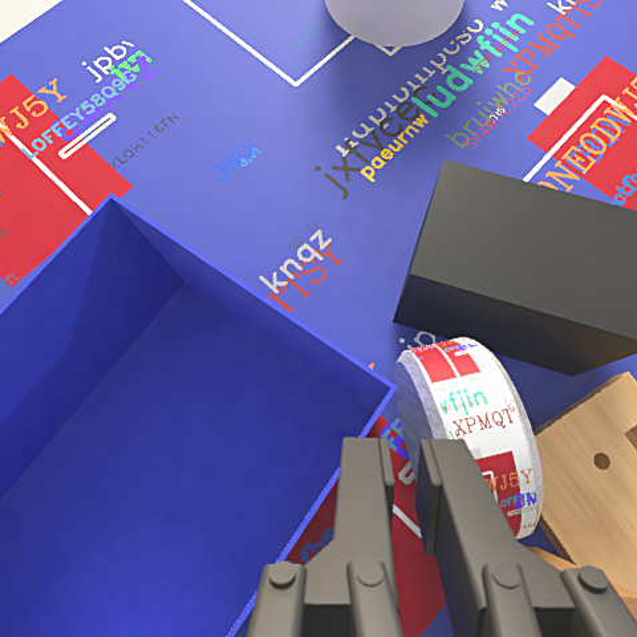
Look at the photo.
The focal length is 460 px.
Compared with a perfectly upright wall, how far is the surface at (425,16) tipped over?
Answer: 1°.
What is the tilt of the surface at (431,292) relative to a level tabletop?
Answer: 90°.
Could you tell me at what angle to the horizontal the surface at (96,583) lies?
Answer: 0°.
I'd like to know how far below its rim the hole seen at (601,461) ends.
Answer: 1 cm.
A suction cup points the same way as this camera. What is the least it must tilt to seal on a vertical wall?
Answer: 73°.
